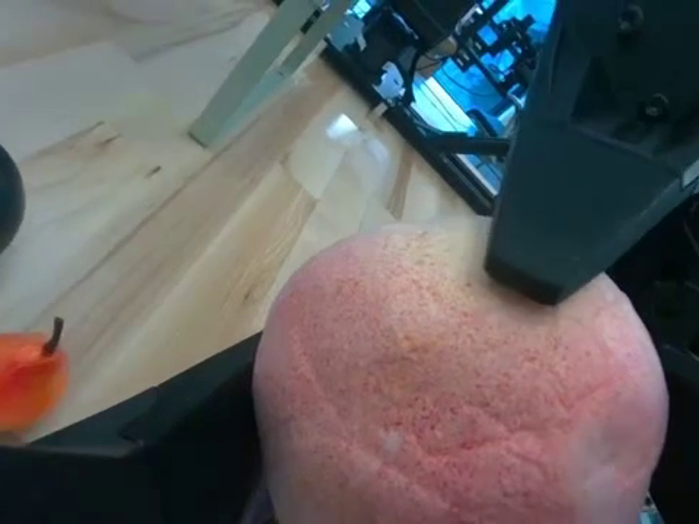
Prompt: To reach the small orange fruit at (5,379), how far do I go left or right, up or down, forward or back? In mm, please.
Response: left: 135, down: 27, forward: 27

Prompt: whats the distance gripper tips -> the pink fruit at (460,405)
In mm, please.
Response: 45

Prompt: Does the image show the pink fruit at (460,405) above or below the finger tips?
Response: below

